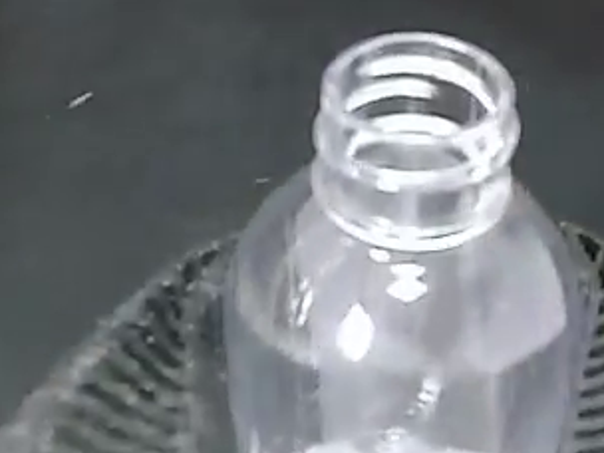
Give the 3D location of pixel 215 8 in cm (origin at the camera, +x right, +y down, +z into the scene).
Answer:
(-2.4, -6.0, 24.8)

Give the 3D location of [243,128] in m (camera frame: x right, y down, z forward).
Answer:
(-0.016, -0.027, 0.250)

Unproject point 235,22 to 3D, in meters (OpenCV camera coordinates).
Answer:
(-0.019, -0.056, 0.248)

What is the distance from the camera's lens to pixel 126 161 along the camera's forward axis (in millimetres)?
250

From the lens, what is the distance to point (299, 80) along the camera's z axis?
0.820ft

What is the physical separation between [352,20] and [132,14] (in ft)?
0.198

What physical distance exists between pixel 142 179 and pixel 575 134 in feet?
0.403

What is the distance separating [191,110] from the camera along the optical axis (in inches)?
9.81

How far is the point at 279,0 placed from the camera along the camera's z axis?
0.816 feet

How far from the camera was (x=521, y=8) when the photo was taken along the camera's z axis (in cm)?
25.2

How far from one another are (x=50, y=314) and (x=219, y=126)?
0.067m

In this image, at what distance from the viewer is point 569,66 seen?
253 millimetres

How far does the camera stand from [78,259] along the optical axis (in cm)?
25.1

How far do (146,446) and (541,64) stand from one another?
191 mm

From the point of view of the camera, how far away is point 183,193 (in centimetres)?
25.1

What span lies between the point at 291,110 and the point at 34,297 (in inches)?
3.31

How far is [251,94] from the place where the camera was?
250 mm

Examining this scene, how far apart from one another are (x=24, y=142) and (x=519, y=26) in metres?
0.140
